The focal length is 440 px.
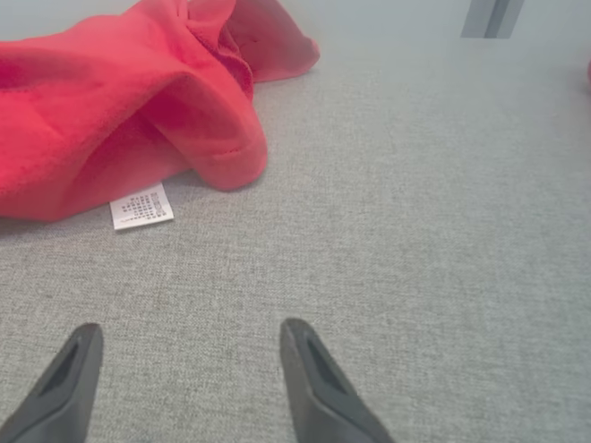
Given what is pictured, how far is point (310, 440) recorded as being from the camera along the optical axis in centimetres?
8.2

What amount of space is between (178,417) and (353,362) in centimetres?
5.9

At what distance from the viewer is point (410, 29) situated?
0.71 meters

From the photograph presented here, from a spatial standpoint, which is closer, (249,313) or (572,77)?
(249,313)

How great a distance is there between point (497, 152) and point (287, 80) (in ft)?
0.43

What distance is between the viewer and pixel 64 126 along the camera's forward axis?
15.8 centimetres

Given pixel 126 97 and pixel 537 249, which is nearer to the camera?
pixel 126 97

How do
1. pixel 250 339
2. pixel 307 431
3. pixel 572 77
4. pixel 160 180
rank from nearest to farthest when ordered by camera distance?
1. pixel 307 431
2. pixel 250 339
3. pixel 160 180
4. pixel 572 77

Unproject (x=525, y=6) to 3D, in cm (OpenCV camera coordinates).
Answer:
(28.8, -27.3, 69.9)

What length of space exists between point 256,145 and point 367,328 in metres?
0.09

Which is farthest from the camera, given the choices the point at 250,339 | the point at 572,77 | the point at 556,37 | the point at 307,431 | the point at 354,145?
the point at 556,37

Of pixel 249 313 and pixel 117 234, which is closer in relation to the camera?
pixel 249 313

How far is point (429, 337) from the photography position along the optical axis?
0.16 m

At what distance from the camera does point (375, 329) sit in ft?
0.51

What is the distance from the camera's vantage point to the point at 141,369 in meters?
0.13

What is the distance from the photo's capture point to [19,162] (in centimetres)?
15.6

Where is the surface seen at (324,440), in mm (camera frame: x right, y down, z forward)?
(6, 39, 78)

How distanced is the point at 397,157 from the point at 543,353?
112mm

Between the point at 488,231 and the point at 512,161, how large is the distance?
5.8 centimetres

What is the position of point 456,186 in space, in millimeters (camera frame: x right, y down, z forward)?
(68, -14, 221)

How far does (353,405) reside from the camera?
0.263ft

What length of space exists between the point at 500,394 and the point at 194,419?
93 millimetres

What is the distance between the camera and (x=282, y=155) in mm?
230
